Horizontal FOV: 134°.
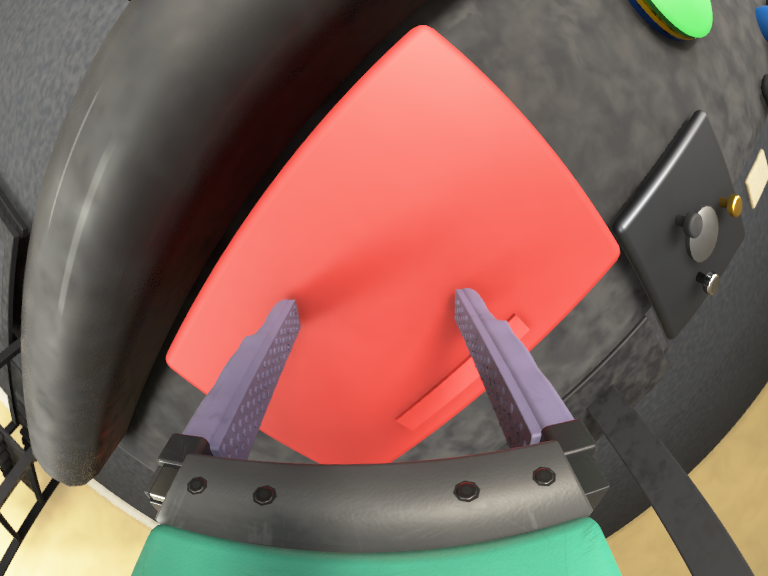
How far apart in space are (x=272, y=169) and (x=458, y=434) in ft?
1.221

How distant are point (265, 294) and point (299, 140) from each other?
0.158 m

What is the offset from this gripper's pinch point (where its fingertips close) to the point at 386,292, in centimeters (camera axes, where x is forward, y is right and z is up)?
(0.2, 0.5, 0.9)

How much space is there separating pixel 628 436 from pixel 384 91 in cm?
102.2

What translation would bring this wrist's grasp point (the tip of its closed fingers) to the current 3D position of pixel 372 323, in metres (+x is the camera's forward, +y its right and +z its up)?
(0.009, -0.002, -0.008)

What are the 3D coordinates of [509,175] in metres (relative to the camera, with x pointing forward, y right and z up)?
(0.149, 0.062, 0.056)

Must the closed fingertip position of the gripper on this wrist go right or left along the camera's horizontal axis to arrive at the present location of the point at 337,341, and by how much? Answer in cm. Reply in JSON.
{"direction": "left", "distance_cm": 2.2}

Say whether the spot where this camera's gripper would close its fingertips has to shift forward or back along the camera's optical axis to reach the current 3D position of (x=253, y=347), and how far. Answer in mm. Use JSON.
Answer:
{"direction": "back", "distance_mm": 48}

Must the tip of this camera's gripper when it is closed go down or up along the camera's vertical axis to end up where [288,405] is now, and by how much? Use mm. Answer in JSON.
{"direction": "down", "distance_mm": 65}

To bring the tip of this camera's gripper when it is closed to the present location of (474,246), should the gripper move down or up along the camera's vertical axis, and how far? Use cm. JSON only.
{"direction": "up", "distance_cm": 3.2}

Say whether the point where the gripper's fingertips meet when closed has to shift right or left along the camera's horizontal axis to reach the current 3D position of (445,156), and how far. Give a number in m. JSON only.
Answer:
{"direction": "right", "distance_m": 0.033}

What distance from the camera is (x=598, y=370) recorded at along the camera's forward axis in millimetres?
819

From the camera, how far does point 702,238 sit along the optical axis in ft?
0.830

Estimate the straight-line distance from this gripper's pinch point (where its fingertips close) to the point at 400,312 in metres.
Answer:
0.015

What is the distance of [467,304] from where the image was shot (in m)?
0.146

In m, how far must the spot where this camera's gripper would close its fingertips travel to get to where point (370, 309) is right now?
0.006

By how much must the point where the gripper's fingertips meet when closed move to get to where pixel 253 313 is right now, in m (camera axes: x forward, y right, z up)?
(0.004, -0.068, -0.003)

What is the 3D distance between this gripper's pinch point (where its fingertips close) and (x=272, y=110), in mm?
132

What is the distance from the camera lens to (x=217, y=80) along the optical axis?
122 millimetres

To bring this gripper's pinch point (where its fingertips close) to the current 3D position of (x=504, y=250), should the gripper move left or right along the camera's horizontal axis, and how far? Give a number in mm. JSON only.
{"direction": "right", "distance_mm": 67}
